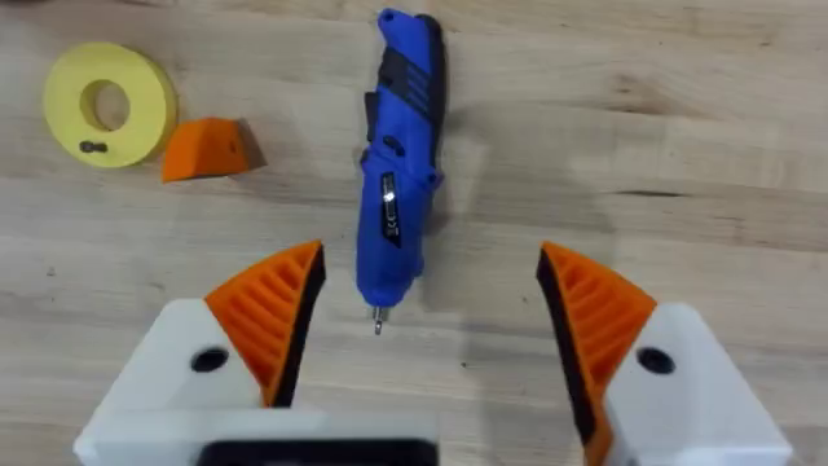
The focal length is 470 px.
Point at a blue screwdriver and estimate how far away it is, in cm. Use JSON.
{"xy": [406, 101], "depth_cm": 31.6}
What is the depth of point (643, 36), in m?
0.344
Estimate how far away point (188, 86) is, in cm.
35.2
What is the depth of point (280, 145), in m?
0.358
